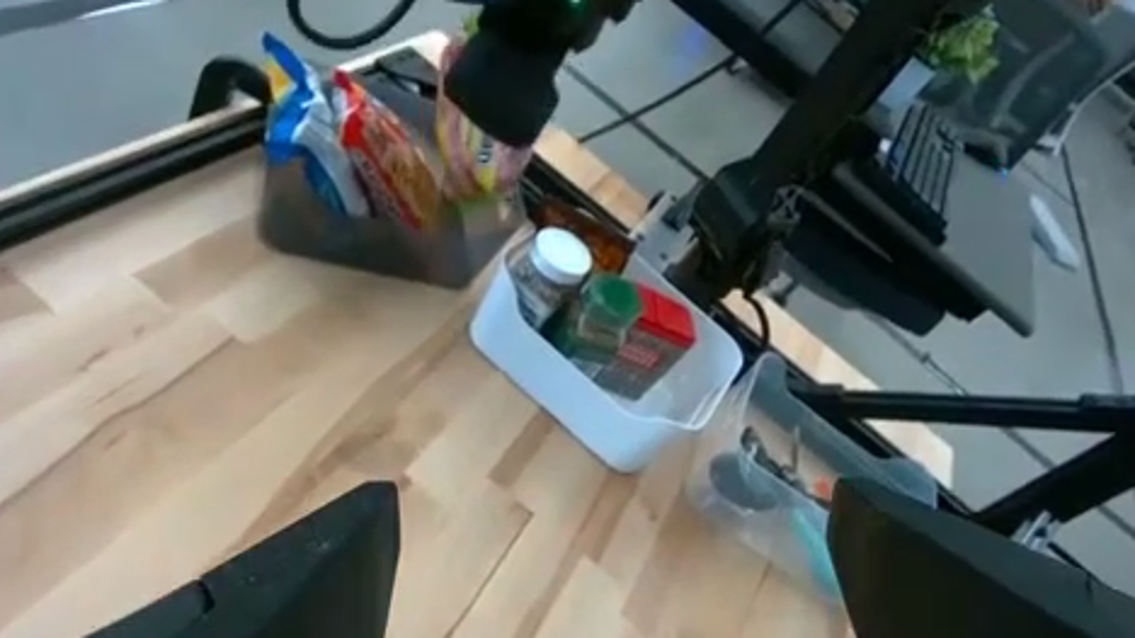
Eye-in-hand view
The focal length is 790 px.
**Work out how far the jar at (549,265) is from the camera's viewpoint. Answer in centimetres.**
approximately 55.3 cm

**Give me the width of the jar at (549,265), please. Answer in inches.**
approximately 2.5 in

